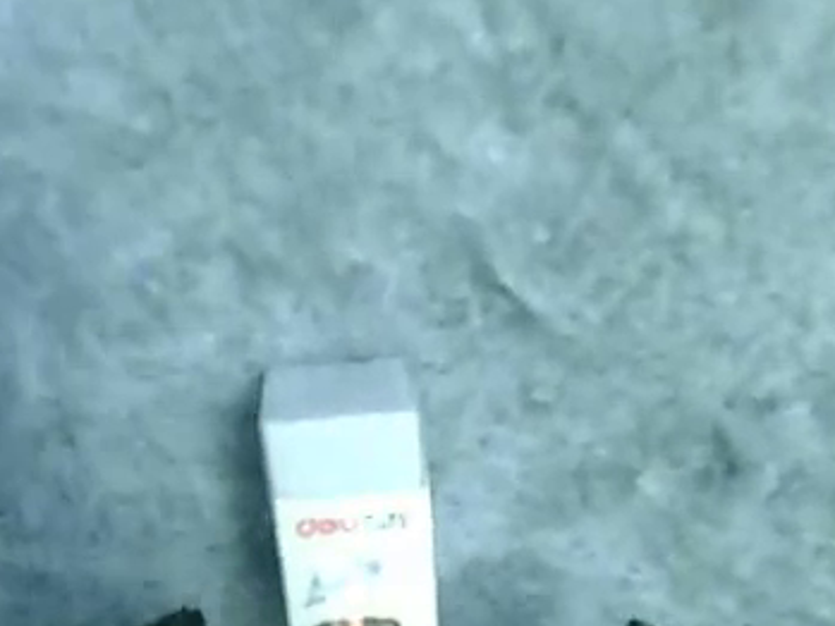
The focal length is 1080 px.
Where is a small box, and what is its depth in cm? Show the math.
Pixel: (355, 608)
Edge pixels: (288, 621), (435, 601)
Size in pixels = √((435 − 288)² + (621 − 601)²) = 148 px
True size ≈ 1.7 cm
Distance = focal length × true size / size in pixels = 1080 × 1.7 / 148 = 12.4 cm
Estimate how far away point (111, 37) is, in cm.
11.1
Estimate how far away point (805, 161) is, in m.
0.117
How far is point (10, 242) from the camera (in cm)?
12.1
